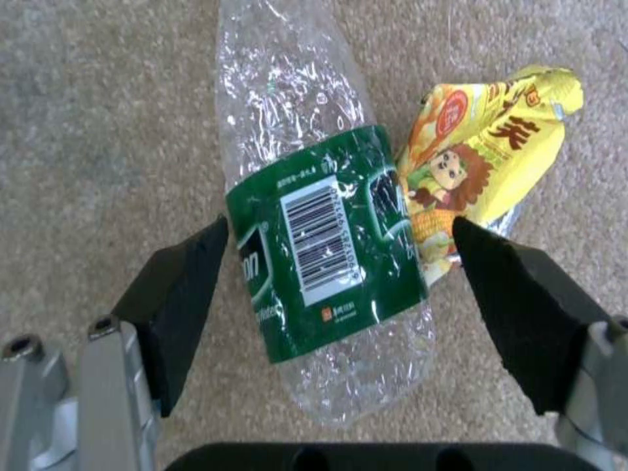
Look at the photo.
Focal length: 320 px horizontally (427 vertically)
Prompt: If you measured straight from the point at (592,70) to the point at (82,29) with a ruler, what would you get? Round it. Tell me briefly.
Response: approx 0.33 metres

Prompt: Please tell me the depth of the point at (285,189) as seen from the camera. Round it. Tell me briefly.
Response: Somewhere near 0.13 metres.

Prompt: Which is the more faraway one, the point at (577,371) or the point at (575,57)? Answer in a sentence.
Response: The point at (575,57) lies farther out.

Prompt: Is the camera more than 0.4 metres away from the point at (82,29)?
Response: no

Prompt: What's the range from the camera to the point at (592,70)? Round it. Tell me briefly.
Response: About 0.21 metres.

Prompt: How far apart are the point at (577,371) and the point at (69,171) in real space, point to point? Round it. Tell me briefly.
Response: About 0.24 metres apart.

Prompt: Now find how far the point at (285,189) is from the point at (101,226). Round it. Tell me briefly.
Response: Estimated: 0.12 metres.

